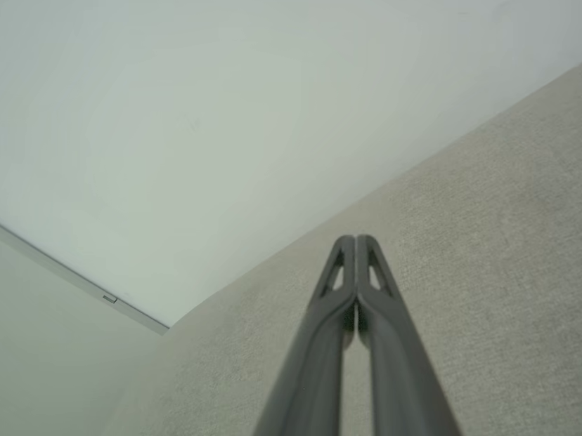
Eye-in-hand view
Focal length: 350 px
am i right that the point at [382, 162] is further from camera than the point at [503, 17]
yes

Need to know how much deeper the point at [83, 390] is than the point at [543, 427].
0.943 metres

